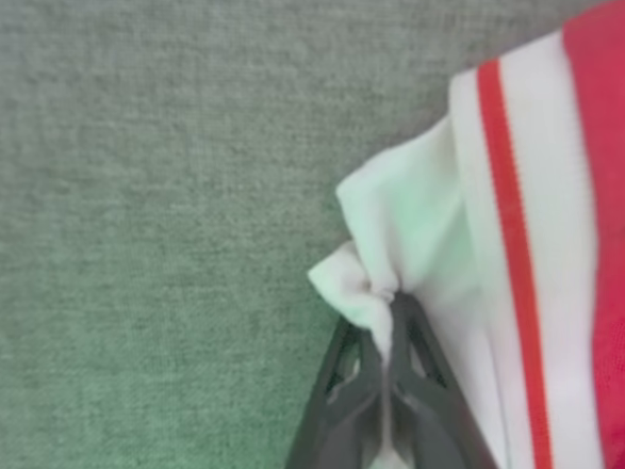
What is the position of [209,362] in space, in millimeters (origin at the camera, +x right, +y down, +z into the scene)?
(-20, 26, 109)

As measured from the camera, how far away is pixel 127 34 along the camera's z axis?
0.318ft

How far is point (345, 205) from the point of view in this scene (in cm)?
9.8

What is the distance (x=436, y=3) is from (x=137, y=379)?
0.093 m

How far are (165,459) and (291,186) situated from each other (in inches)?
2.51

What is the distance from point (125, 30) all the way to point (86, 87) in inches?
0.48

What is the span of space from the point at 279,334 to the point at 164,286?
24 millimetres

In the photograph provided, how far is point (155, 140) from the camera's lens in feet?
0.329

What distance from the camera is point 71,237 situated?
0.104 metres

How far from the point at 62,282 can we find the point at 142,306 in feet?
0.050

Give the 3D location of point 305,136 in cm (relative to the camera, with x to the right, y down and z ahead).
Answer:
(-0.1, -1.8, 10.0)

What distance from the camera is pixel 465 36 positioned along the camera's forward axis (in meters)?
0.096

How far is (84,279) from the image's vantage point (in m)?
0.106

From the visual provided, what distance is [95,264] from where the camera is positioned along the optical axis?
105 millimetres

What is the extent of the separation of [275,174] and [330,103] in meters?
0.017

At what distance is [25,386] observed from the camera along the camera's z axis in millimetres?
111

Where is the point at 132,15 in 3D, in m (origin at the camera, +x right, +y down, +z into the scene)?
(-0.031, -0.038, 0.096)

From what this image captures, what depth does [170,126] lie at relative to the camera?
0.328 ft
